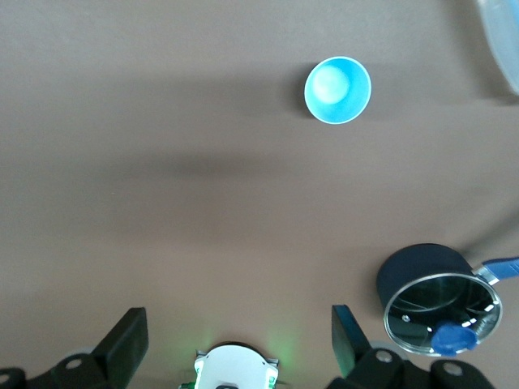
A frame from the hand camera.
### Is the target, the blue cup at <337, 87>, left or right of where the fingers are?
That's right.

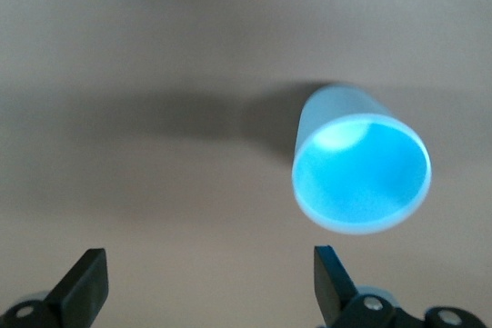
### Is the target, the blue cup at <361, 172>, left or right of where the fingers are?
That's right.

